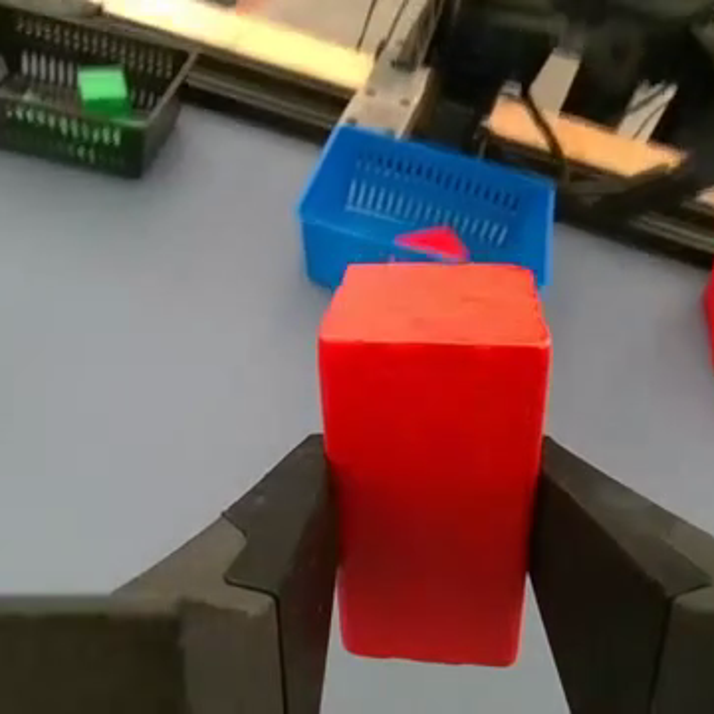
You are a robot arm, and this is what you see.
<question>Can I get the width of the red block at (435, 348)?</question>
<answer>Maybe 1.1in.</answer>
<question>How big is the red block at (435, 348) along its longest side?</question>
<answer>I'd guess 2.6in.</answer>
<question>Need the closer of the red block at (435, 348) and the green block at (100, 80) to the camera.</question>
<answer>The red block is nearer the lens.</answer>
